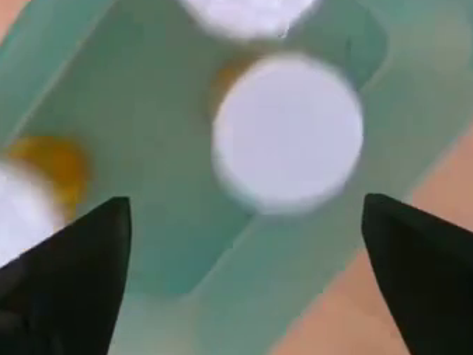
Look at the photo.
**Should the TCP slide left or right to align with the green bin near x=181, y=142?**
Left

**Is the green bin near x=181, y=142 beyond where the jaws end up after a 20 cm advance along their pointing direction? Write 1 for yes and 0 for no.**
0

